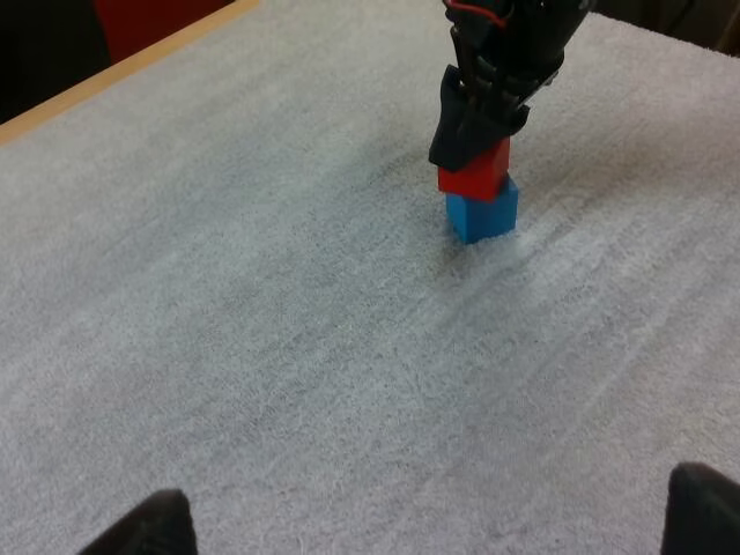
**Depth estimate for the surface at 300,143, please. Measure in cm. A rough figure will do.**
54 cm

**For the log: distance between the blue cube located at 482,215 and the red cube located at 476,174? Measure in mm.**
36 mm

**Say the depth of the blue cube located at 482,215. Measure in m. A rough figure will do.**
0.44 m

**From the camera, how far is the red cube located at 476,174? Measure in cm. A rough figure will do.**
42 cm

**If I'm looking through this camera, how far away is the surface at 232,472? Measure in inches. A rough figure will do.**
15 in

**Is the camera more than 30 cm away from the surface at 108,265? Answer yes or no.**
Yes

